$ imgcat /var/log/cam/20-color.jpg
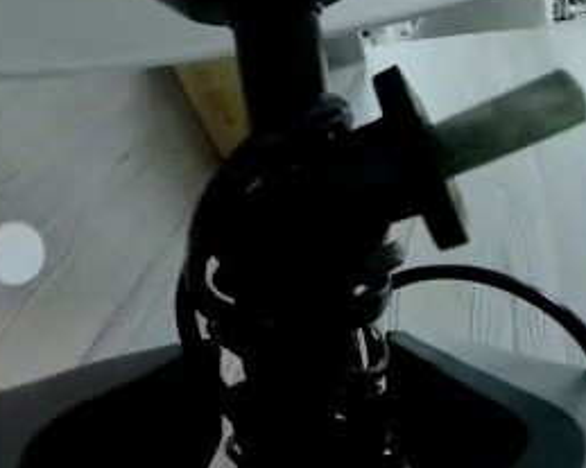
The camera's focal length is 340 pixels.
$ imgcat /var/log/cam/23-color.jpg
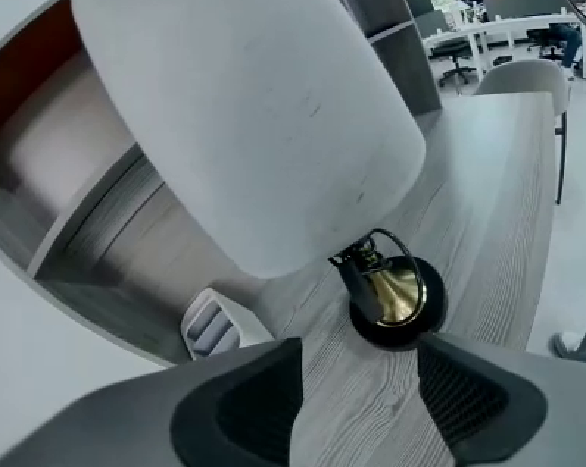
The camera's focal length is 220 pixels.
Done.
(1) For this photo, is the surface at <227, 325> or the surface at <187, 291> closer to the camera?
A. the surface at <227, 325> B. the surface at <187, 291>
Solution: A. the surface at <227, 325>
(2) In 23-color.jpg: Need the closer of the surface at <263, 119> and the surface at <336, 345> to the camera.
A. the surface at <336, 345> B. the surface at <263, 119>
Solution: B. the surface at <263, 119>
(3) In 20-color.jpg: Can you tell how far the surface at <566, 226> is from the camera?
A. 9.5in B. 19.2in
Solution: A. 9.5in
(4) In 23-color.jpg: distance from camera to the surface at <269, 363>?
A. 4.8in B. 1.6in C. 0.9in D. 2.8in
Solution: D. 2.8in
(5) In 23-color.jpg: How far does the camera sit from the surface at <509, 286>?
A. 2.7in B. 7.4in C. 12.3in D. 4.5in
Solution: B. 7.4in
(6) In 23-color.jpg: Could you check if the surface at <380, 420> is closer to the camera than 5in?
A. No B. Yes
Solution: A. No
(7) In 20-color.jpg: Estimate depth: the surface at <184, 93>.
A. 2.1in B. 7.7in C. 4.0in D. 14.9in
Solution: D. 14.9in
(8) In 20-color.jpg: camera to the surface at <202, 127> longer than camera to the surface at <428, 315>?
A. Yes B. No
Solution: A. Yes
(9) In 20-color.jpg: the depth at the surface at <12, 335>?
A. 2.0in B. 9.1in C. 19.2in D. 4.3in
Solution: B. 9.1in
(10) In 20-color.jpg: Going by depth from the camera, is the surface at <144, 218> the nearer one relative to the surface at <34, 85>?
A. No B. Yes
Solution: A. No
